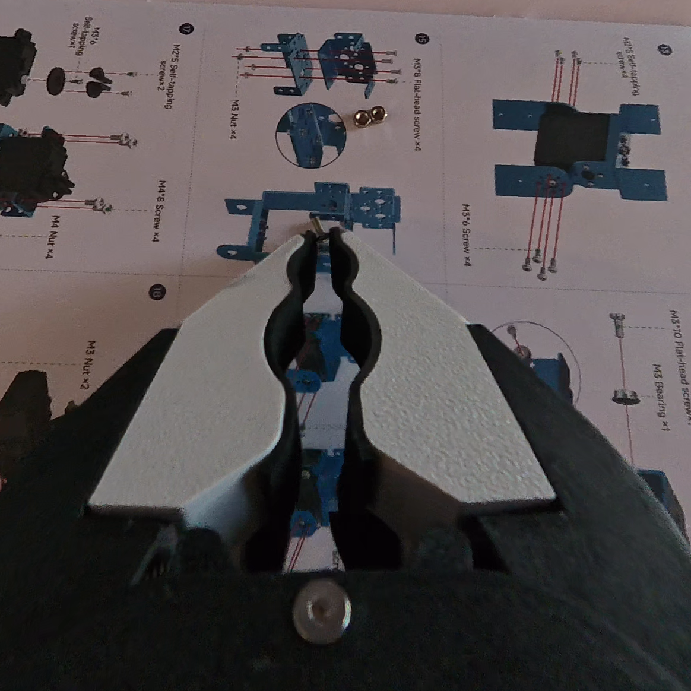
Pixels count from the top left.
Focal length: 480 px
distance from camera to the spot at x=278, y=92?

15.7 centimetres

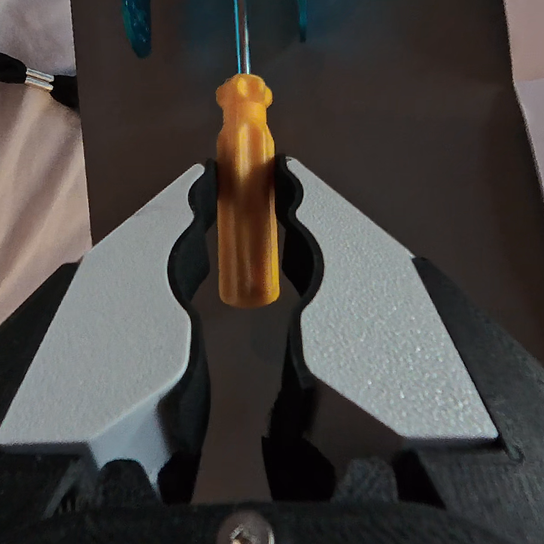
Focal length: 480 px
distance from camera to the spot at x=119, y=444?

6.8 centimetres

